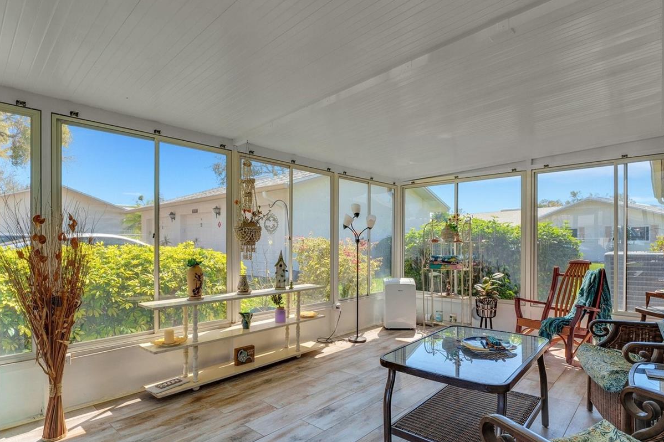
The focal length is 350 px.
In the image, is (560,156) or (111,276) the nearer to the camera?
(111,276)

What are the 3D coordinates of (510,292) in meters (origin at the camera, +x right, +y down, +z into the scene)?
(2.73, 1.12, 5.35)

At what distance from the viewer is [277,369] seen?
3805 mm

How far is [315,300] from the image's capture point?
5168mm

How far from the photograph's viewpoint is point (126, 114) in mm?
3351

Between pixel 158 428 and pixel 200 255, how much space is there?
1.72 m

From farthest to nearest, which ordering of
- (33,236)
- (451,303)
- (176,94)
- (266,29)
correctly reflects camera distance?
(451,303) > (176,94) > (33,236) > (266,29)

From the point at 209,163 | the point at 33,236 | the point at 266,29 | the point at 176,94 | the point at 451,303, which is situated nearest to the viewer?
the point at 266,29

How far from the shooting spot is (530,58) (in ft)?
8.00

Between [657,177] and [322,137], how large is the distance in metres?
4.10

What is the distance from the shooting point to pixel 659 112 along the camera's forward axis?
344cm

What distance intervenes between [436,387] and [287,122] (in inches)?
117

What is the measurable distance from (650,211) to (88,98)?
6.16m

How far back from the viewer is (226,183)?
409cm

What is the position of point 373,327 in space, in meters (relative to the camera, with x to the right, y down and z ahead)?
(0.71, 1.84, 5.83)

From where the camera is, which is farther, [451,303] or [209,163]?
[451,303]

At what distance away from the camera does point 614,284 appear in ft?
14.8

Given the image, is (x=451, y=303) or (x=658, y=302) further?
(x=451, y=303)

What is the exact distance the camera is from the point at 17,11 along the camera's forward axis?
1.86m

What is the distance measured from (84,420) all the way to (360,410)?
221 cm

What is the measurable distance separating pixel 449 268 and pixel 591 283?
1.94 m

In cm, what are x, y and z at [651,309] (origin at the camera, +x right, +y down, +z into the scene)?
(347, 98, 379)

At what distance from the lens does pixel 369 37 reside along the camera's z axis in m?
2.16
